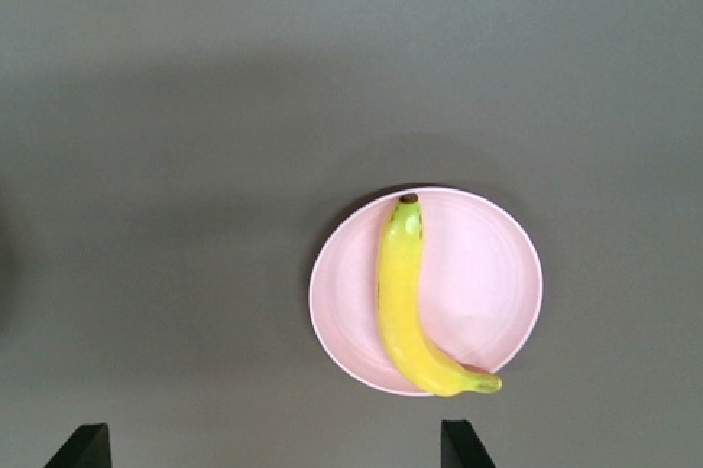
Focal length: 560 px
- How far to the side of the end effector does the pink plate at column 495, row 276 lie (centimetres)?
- About 17.3 centimetres right, I think.
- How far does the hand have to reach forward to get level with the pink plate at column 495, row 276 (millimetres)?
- 322 millimetres along the approach axis.
